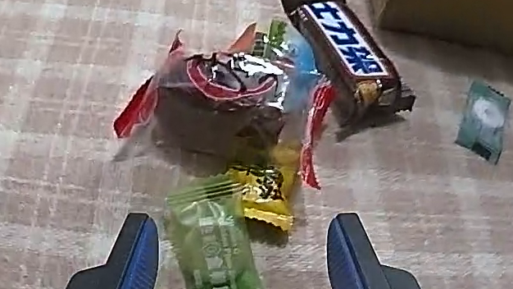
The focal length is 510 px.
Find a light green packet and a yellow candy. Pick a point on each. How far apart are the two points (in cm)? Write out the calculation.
Light green packet: at (216, 262), depth ~ 15.2 cm
Yellow candy: at (265, 196), depth ~ 16.9 cm
Offset in the image plane ~ 2.4 cm
Depth offset = 16.9 - 15.2 = 1.7 cm
Straight-line distance = sqrt(offset in the image plane**2 + depth offset**2) = sqrt(2.4**2 + 1.7**2) = 2.9 cm
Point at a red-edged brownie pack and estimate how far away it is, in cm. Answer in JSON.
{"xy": [220, 98], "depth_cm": 17.0}
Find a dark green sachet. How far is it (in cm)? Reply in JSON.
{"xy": [483, 122], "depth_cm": 22.6}
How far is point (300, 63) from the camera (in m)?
0.207
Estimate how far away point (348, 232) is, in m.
0.107
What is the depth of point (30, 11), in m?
0.224
